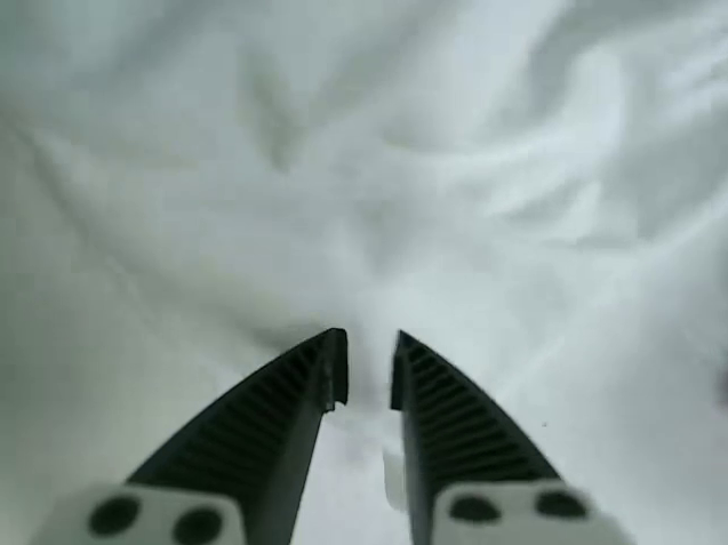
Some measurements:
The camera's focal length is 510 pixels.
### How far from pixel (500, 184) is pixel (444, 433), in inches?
roughly 2.9 in

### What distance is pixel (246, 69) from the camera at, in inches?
roughly 5.3 in

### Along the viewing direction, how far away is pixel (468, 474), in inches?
roughly 3.3 in

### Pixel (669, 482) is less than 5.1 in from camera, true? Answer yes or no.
no

